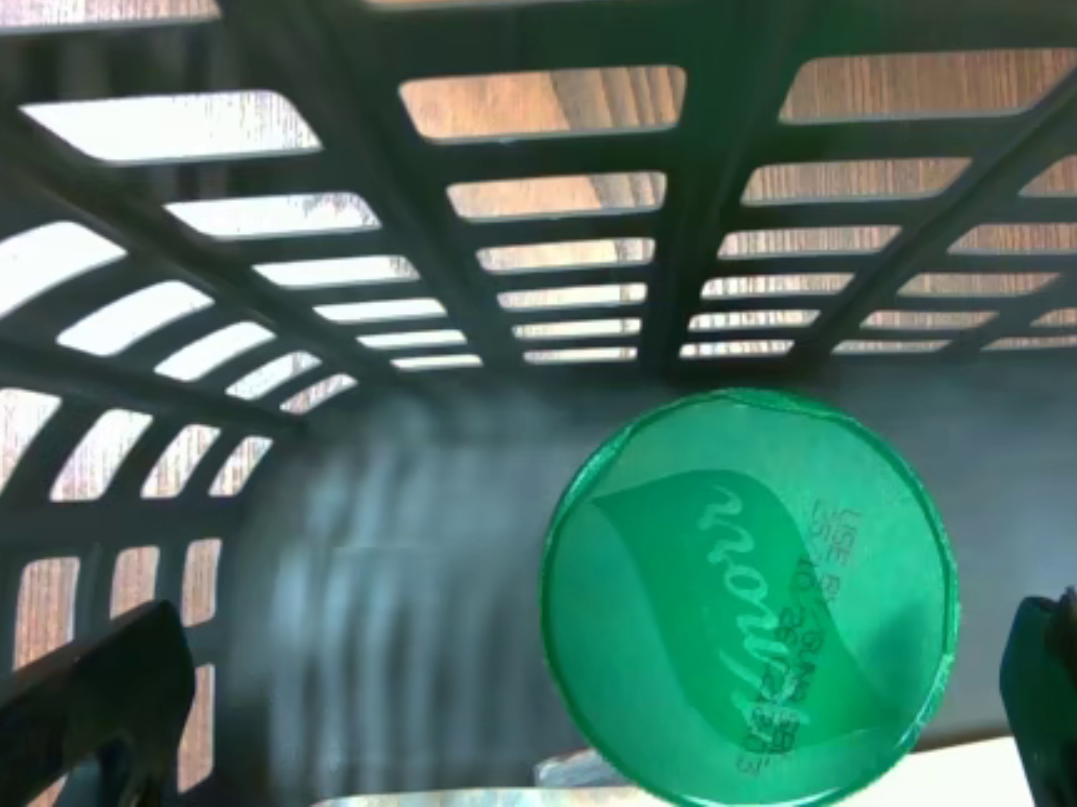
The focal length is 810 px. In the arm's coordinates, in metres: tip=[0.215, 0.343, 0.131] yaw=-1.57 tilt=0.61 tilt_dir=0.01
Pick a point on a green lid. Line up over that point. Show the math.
Green lid: at (753, 598)
Where the gripper would land: (595, 606)
Gap right in the image ≈ 0.024 m
Gap up in the image ≈ 0.002 m
Image right, in the arm's axes = (cos(yaw), sin(yaw)) = (cos(-1.57), sin(-1.57)) = (0.001, -1.000)
Image up, in the arm's axes = (-sin(yaw), cos(yaw)) = (1.000, 0.001)
Move = gap right × image right + gap up × image up = 0.024 × (0.001, -1.000) + 0.002 × (1.000, 0.001) = (0.002, -0.024) m
Goal = tip + move = (0.215, 0.343) + (0.002, -0.024) = (0.217, 0.319) m
Distance to move = √(0.002² + (-0.024)²) = 0.024 m
Lined up to begin with (within 0.02 m)? 0.024 ≥ 0.02, so no
